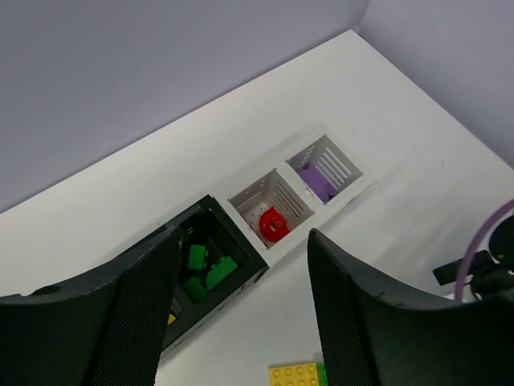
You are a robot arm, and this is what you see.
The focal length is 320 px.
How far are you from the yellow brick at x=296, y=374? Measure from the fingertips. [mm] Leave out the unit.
351

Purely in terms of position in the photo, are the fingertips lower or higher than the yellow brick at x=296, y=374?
higher

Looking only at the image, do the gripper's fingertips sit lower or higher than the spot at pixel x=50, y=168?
lower

